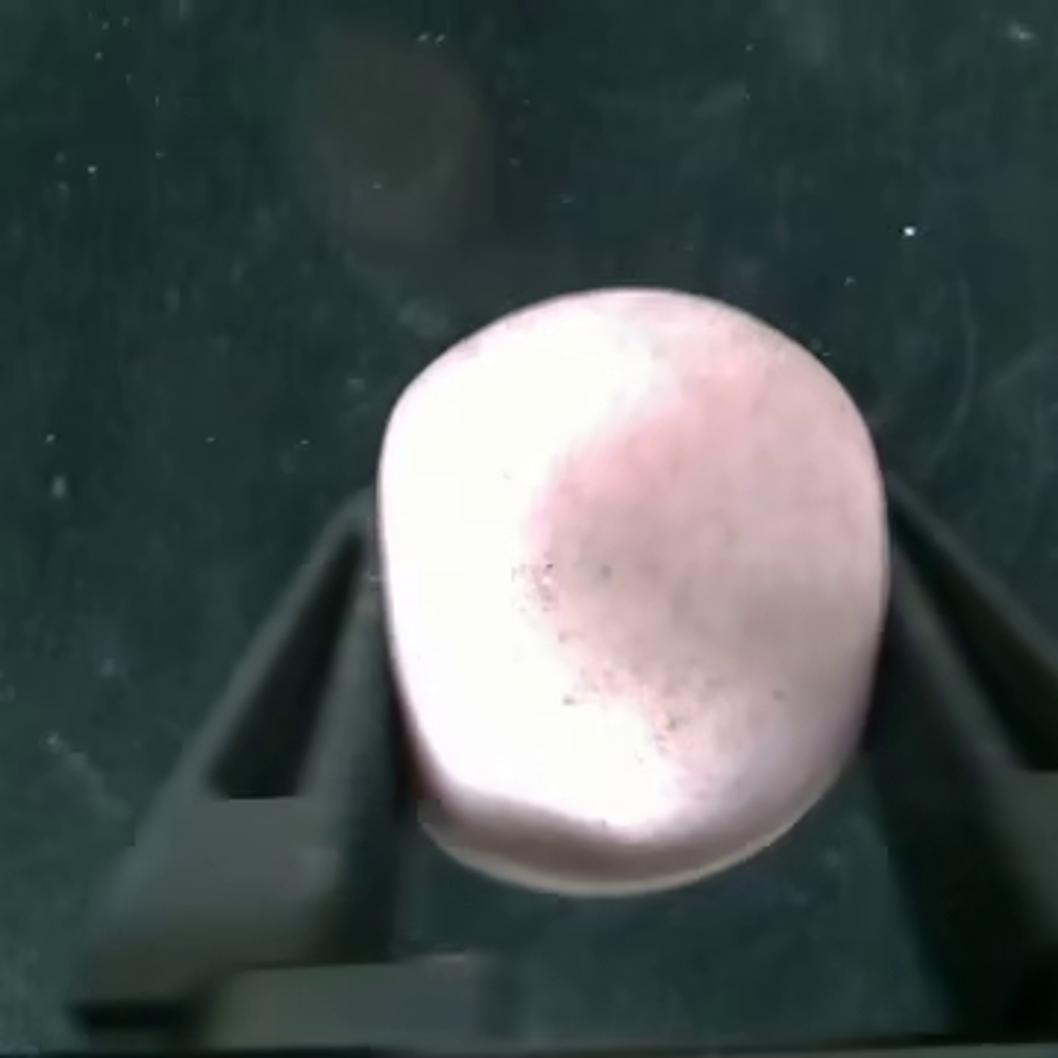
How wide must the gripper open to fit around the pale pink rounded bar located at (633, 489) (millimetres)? 46 millimetres.
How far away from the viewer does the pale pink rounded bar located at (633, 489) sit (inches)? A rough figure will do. 3 inches.
